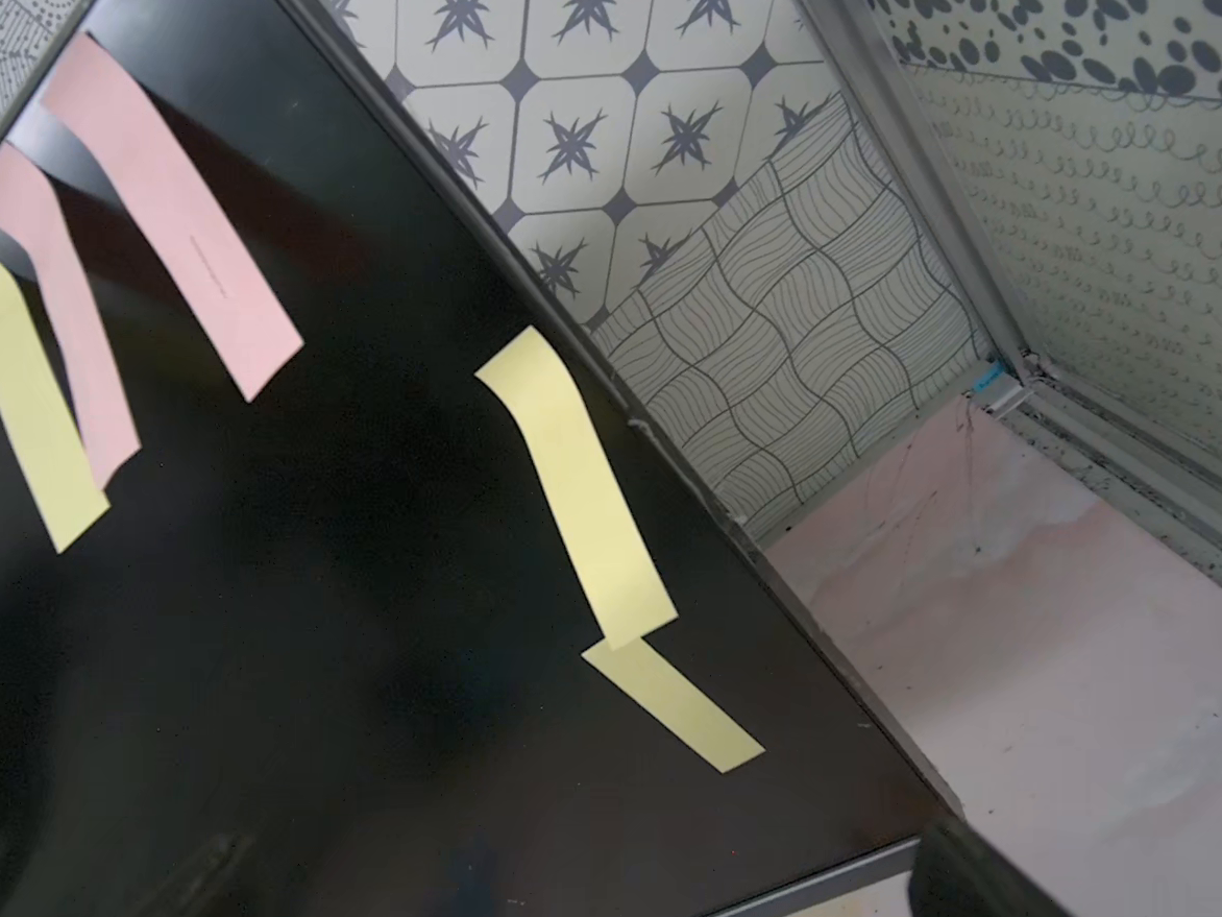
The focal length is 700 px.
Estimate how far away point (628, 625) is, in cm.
16.2
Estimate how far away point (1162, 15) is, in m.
0.27
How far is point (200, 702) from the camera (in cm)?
24.5
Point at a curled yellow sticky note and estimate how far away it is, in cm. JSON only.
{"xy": [531, 380], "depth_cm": 17.5}
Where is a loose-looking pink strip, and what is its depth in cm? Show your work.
Location: (106, 111)
Edge pixels: (63, 53), (279, 367)
Size in pixels = √((279 − 63)² + (367 − 53)²) = 381 px
Physical size ≈ 7.5 cm
Depth = focal length × physical size / size in pixels = 700 × 7.5 / 381 = 13.8 cm
